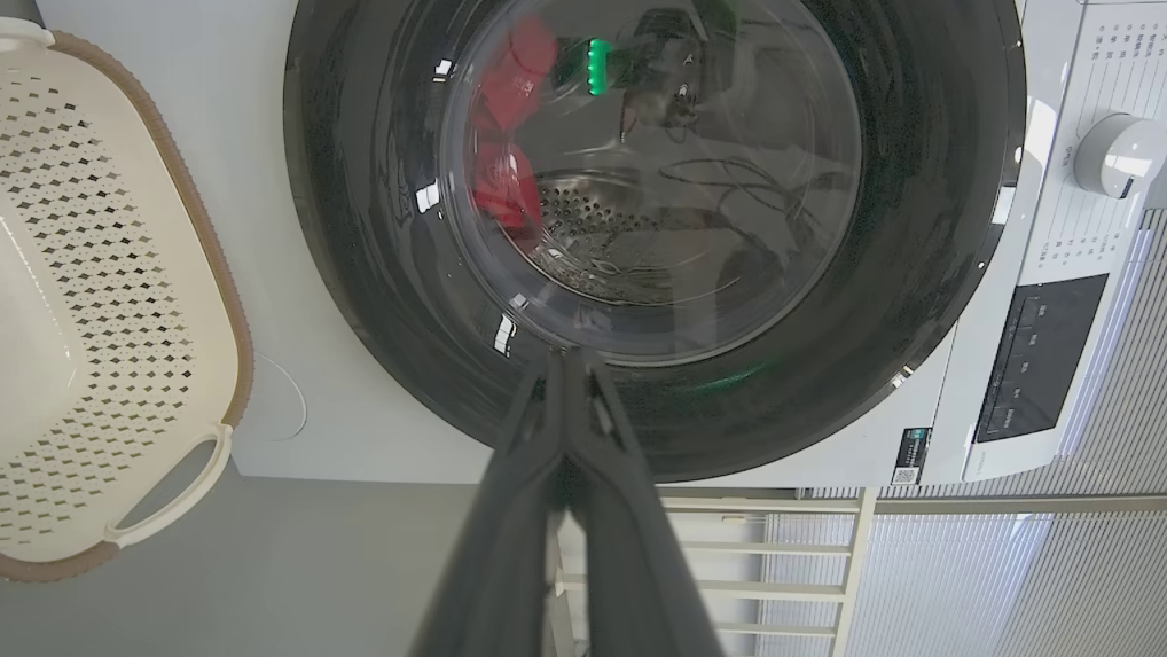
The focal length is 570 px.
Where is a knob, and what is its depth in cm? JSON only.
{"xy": [1127, 155], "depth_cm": 33.3}
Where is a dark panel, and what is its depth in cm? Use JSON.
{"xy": [1035, 359], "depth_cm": 40.6}
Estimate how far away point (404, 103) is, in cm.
36.0
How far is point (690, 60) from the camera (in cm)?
37.3
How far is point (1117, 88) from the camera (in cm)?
32.4
